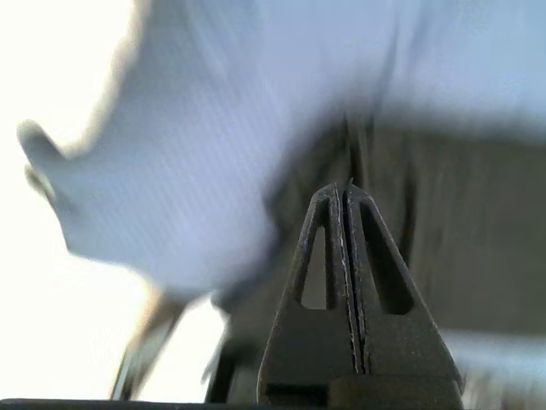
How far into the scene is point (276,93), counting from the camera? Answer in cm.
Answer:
~32.3 centimeters
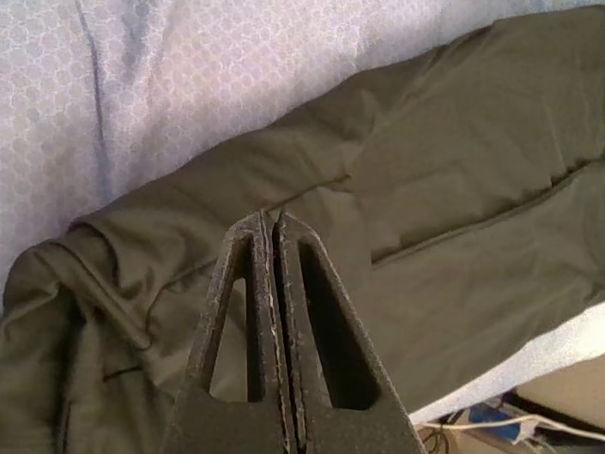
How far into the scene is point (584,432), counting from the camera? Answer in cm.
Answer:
~127.5 centimeters
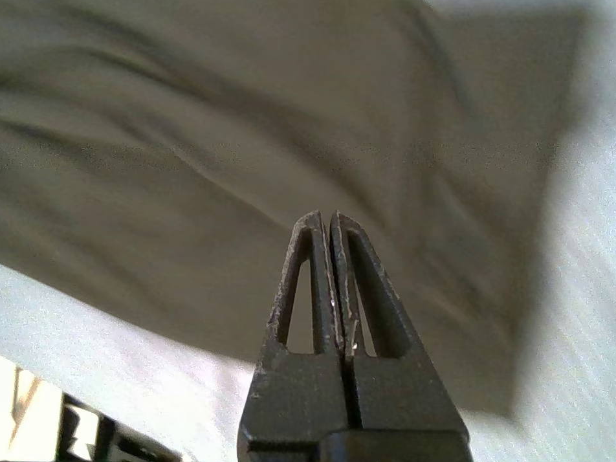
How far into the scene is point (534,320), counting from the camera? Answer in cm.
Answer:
~20.6 centimeters
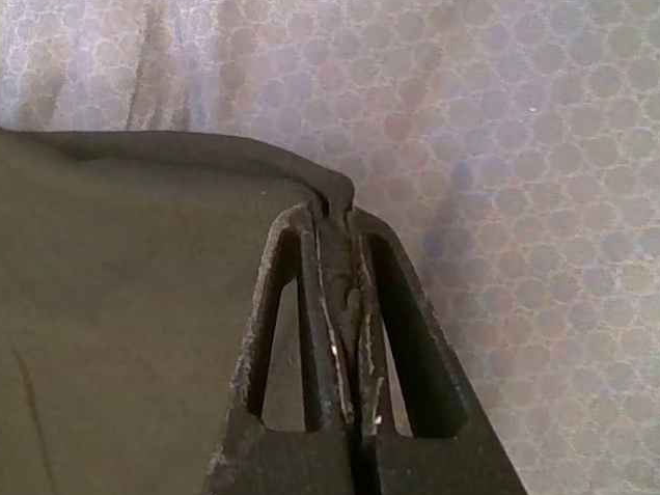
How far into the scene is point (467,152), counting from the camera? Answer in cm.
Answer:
~17.8 centimeters
